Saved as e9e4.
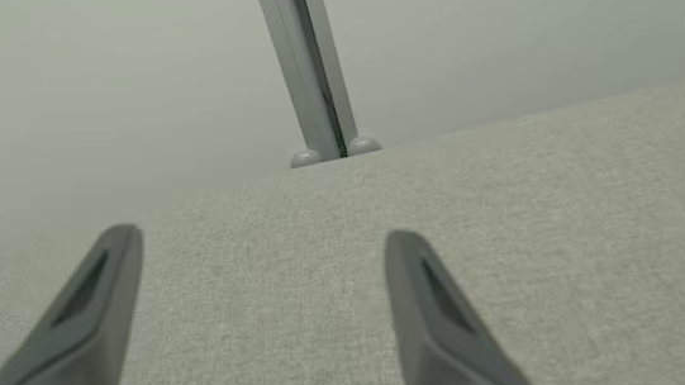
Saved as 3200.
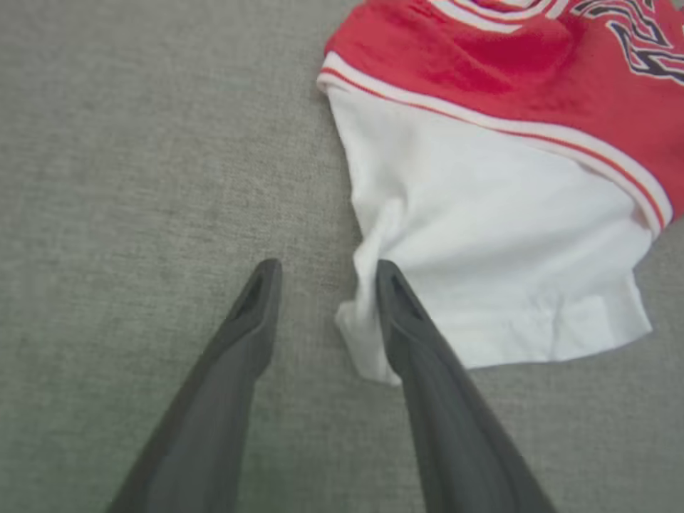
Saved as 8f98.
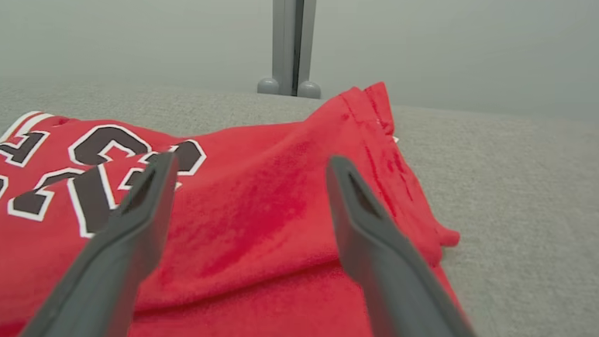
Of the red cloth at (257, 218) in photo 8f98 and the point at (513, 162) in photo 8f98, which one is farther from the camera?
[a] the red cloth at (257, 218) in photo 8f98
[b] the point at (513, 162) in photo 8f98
[b]
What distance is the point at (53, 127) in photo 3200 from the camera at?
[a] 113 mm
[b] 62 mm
[a]
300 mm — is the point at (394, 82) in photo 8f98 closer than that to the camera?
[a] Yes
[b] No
[b]
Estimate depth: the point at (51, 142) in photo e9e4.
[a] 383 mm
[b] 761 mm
[b]
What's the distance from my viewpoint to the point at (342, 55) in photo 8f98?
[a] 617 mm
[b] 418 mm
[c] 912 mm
[a]
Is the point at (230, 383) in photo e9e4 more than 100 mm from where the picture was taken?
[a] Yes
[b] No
[a]
